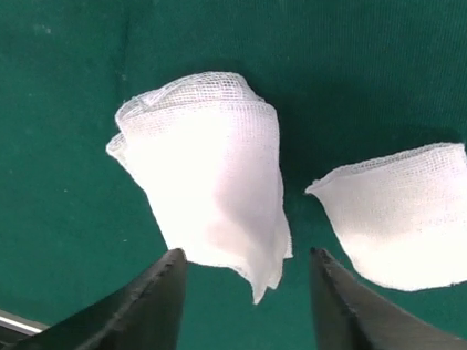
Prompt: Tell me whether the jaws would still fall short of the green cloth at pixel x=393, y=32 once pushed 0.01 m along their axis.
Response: Yes

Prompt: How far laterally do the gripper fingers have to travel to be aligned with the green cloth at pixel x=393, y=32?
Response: Right by 0.040 m

